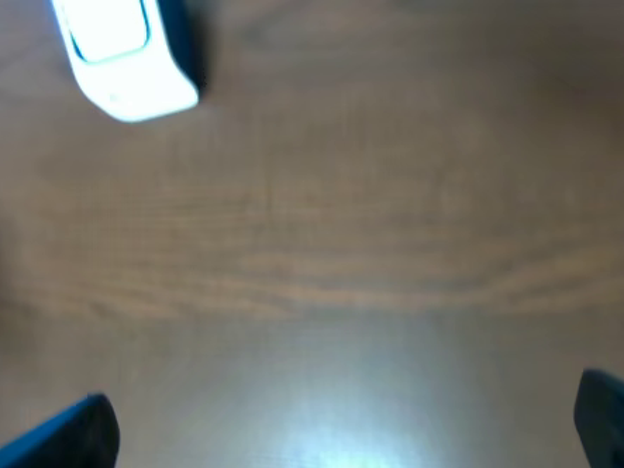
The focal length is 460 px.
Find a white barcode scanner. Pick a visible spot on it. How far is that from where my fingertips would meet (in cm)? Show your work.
Where the fingertips would meet: pixel (330, 419), depth ~ 9.5 cm
White barcode scanner: pixel (127, 35), depth ~ 35.0 cm
Ahead = object depth - fingertip depth = 35.0 - 9.5 = 25.5 cm
Right of the fingertips ~ -15.7 cm
Down from the fingertips ~ -20.2 cm
Distance = sqrt(ahead**2 + right**2 + down**2) = sqrt(25.5**2 + (-15.7)**2 + (-20.2)**2) = 36.1 cm
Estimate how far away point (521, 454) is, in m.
0.322
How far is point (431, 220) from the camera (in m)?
0.350
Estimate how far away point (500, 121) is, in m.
0.342
